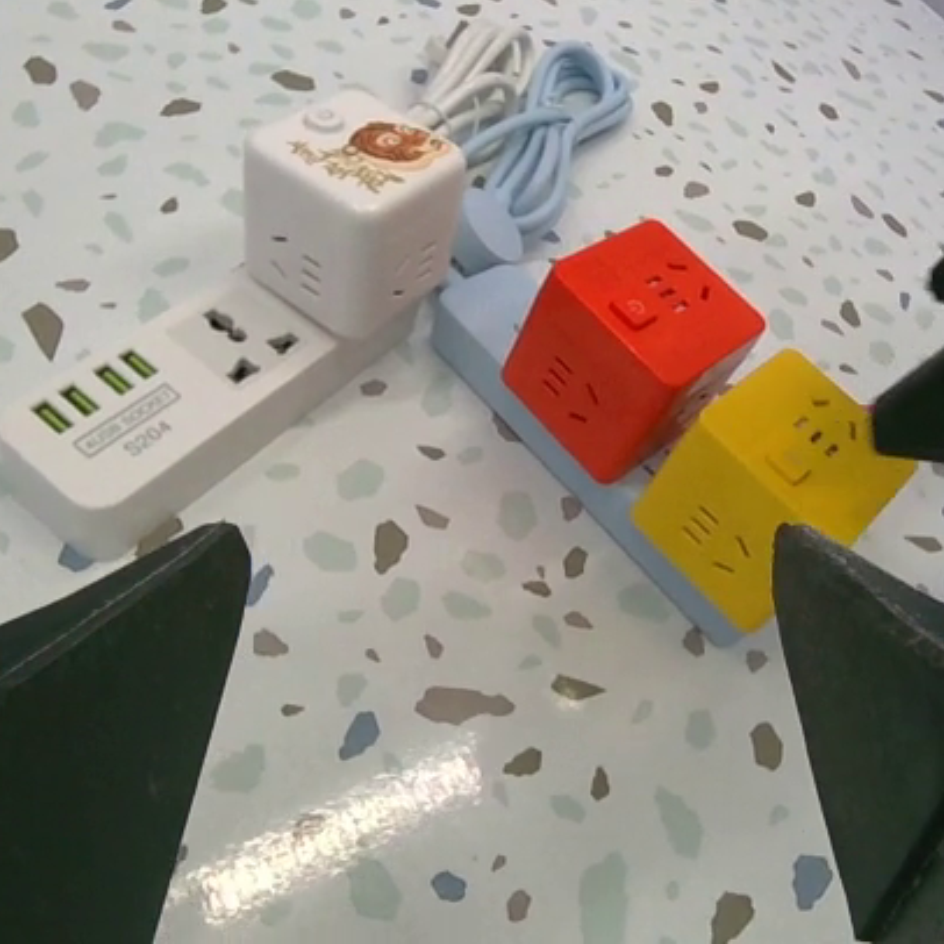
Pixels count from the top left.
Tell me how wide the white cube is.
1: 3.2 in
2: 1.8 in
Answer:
1
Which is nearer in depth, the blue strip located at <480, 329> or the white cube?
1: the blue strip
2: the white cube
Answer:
2
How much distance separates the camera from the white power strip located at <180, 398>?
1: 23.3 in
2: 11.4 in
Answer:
2
